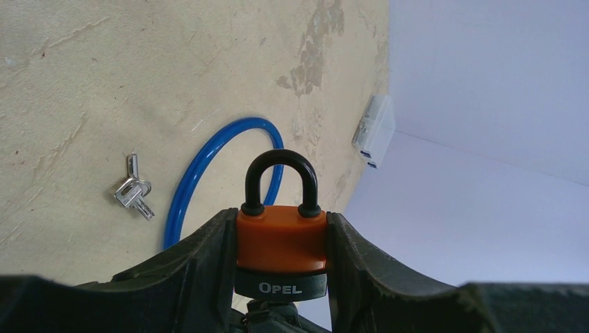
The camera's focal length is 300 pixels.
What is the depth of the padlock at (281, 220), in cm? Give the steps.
True size ≈ 7.1 cm
Edges: (280, 300), (283, 149)
Apparent size = √((283 − 280)² + (300 − 149)²) = 151 px
Depth = focal length × true size / apparent size = 300 × 7.1 / 151 = 14.1 cm
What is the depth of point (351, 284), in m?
0.08
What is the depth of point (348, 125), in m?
0.62
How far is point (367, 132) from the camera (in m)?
0.67
